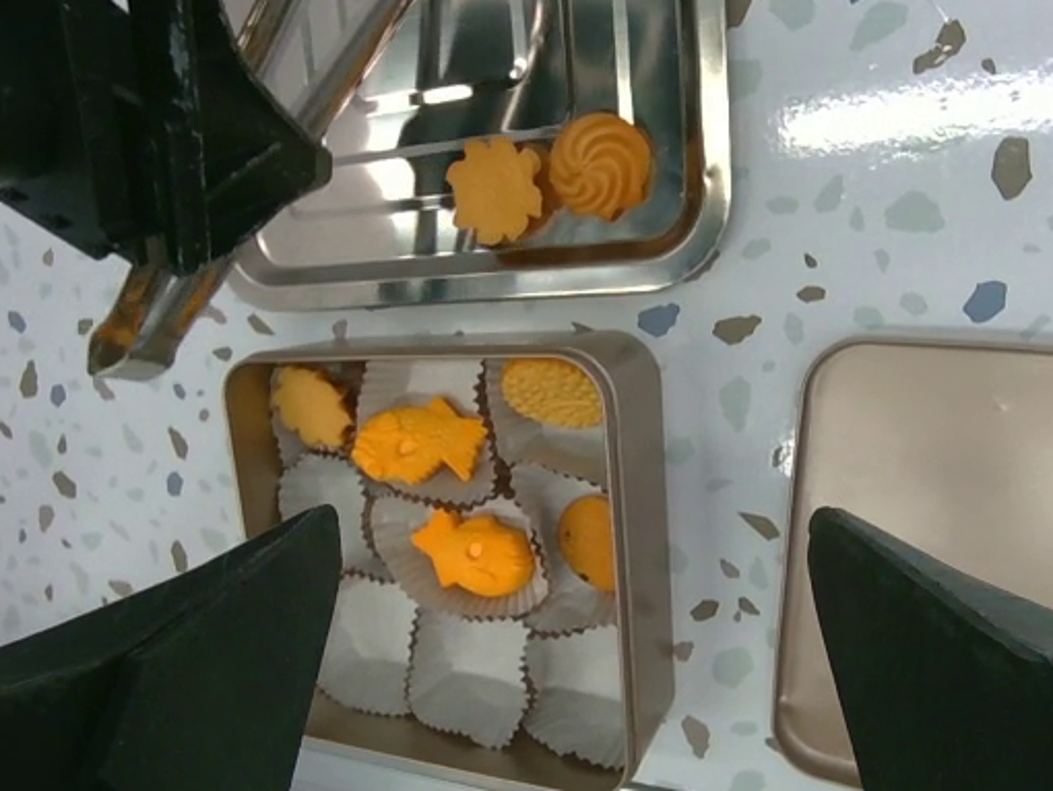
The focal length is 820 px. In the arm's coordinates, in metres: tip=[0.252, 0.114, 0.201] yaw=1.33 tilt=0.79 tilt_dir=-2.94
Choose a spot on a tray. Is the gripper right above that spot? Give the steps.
Tray: at (560, 19)
Where the gripper would land: (768, 393)
Error right in the image ≈ -0.086 m
Error up in the image ≈ 0.147 m
Image right, in the arm's axes = (cos(yaw), sin(yaw)) = (cos(1.33), sin(1.33)) = (0.238, 0.971)
Image up, in the arm's axes = (-sin(yaw), cos(yaw)) = (-0.971, 0.238)
Move = error right · image right + error up · image up = -0.086 · (0.238, 0.971) + 0.147 · (-0.971, 0.238) = (-0.163, -0.049) m
New position = tip + move = (0.252, 0.114) + (-0.163, -0.049) = (0.089, 0.065) m
Distance to move = √((-0.163)² + (-0.049)²) = 0.170 m
Lined up (within 0.02 m)? 0.170 ≥ 0.02, so no
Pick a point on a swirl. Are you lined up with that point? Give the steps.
Swirl: at (601, 157)
Where the gripper would land: (768, 393)
Error right in the image ≈ -0.064 m
Error up in the image ≈ 0.090 m
Image right, in the arm's axes = (cos(yaw), sin(yaw)) = (cos(1.33), sin(1.33)) = (0.238, 0.971)
Image up, in the arm's axes = (-sin(yaw), cos(yaw)) = (-0.971, 0.238)
Move = error right · image right + error up · image up = -0.064 · (0.238, 0.971) + 0.090 · (-0.971, 0.238) = (-0.103, -0.041) m
New position = tip + move = (0.252, 0.114) + (-0.103, -0.041) = (0.149, 0.073) m
Distance to move = √((-0.103)² + (-0.041)²) = 0.111 m
Lined up (within 0.02 m)? 0.111 ≥ 0.02, so no
